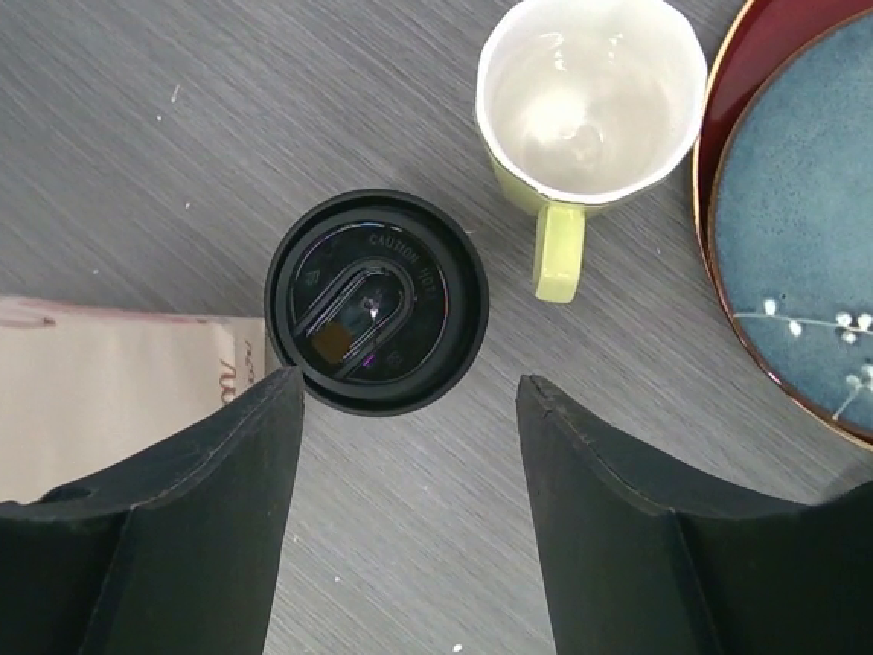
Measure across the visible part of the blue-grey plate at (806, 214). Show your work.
Actual span ≈ 17.0 cm
Edges: (806, 47), (806, 407)
Span in the image = 407 − 47 = 360 px
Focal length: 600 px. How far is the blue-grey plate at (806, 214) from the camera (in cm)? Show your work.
Distance = focal length × actual span ÷ span in the image = 600 × 17.0 ÷ 360 = 28.3 cm
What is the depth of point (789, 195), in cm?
29.5
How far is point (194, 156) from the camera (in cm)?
35.4
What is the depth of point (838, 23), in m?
0.277
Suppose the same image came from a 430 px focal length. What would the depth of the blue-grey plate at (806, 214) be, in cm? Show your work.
Distance = focal length × actual span ÷ span in the image = 430 × 17.0 ÷ 360 = 20.3 cm
